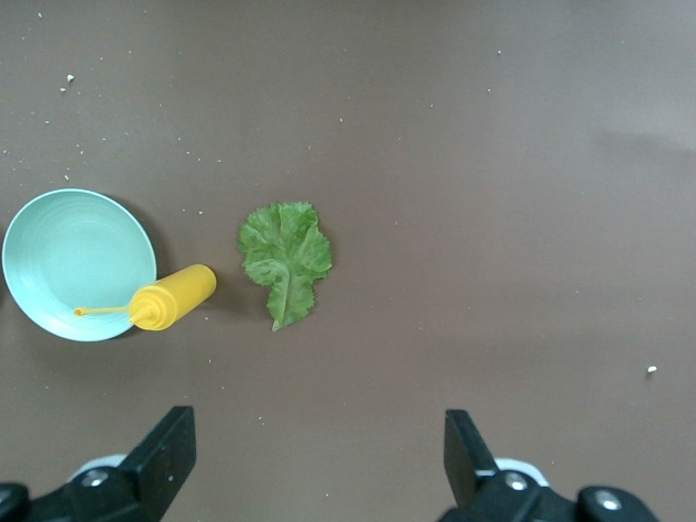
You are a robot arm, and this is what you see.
is the camera less than 100 centimetres away from the surface at x=51, y=28
True or false? true
If I'm looking through this camera, how far away is the surface at x=68, y=19? Roughly is fine. 52 centimetres
The surface at x=162, y=326 is how far from the camera? Roughly is fine. 43 centimetres
What's the depth of the surface at x=497, y=350 in this frame? Roughly is fine. 57 centimetres
How distant is the surface at x=526, y=356 from the surface at x=497, y=350? Roughly is fine. 4 centimetres
How far from the camera would you say the surface at x=437, y=437 is? Roughly is fine. 60 centimetres
From where this photo was taken, how far away is the surface at x=526, y=356? Roughly is fine. 57 centimetres
What is the depth value of the surface at x=4, y=296? Roughly is fine. 58 centimetres
